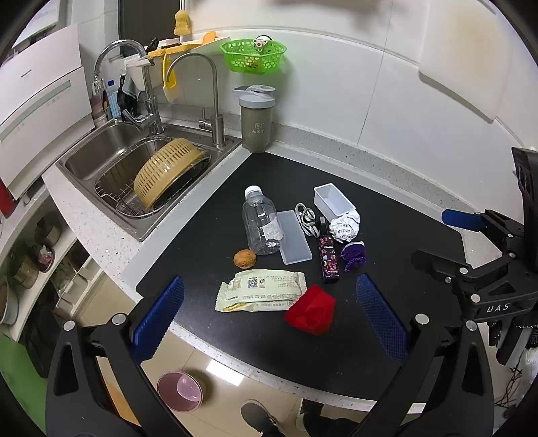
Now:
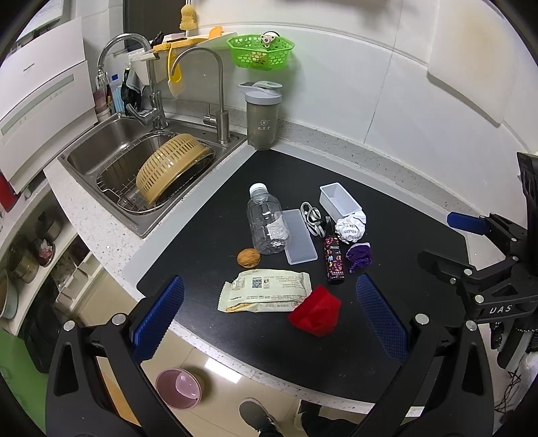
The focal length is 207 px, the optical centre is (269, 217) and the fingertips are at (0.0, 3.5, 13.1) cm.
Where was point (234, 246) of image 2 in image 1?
[230, 247]
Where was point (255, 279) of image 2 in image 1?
[251, 280]
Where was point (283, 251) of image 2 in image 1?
[279, 251]
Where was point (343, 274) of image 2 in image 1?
[337, 273]
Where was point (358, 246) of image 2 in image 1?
[352, 246]
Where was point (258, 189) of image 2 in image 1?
[253, 191]
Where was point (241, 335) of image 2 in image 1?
[239, 334]
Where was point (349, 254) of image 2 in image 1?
[343, 253]
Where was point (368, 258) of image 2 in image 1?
[362, 257]
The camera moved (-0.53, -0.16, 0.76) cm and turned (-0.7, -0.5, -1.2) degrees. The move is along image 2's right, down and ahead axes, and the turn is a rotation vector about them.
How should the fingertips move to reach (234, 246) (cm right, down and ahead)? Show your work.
Match in image 1: (230, 247)
Lens distortion: small
Corrected for the turn = (230, 247) rotated by (0.7, 0.5, 1.2) degrees = (231, 244)
Disparity in x = 231 - 234 = -3 px, too small to triangulate
Depth by eye ~ 34.0 cm
Right of the camera = (x - centre x) * depth / focal length = (234 - 269) * 34.0 / 207 = -5.7 cm
Down from the camera = (y - centre y) * depth / focal length = (246 - 217) * 34.0 / 207 = 4.8 cm
Offset = (right, down, depth) - fingertips = (-5.7, 4.8, 34.0) - (0.0, 3.5, 13.1) = (-5.7, 1.3, 20.9) cm
Would closing now pinch that exact spot? no
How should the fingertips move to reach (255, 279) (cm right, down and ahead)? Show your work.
Match in image 1: (251, 280)
Lens distortion: small
Corrected for the turn = (251, 280) rotated by (0.7, 0.5, 1.2) degrees = (252, 277)
Disparity in x = 252 - 255 = -3 px, too small to triangulate
Depth by eye ~ 28.2 cm
Right of the camera ~ -1.9 cm
Down from the camera ~ 8.8 cm
Offset = (right, down, depth) - fingertips = (-1.9, 8.8, 28.2) - (0.0, 3.5, 13.1) = (-1.9, 5.3, 15.1) cm
Would closing now pinch that exact spot? no
